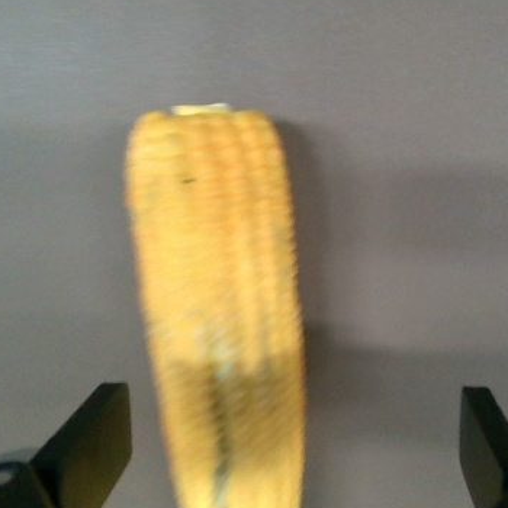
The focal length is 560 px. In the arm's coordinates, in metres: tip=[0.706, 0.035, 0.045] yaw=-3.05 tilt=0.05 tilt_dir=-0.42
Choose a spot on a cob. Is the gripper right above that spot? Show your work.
Cob: pixel (221, 346)
Going straight down, the gripper lands at: (302, 390)
Gap right in the picture ≈ -0.020 m
Gap up in the picture ≈ 0.019 m
Picture right, in the arm's axes = (cos(yaw), sin(yaw)) = (cos(-3.05), sin(-3.05)) = (-0.996, -0.091)
Picture up, in the arm's axes = (-sin(yaw), cos(yaw)) = (0.091, -0.996)
Move = gap right × picture right + gap up × picture up = -0.020 × (-0.996, -0.091) + 0.019 × (0.091, -0.996) = (0.022, -0.017) m
Goal = tip + move = (0.706, 0.035) + (0.022, -0.017) = (0.728, 0.018) m
Length of the move = √(0.022² + (-0.017)²) = 0.028 m
Lined up (within 0.02 m)? 0.028 ≥ 0.02, so no
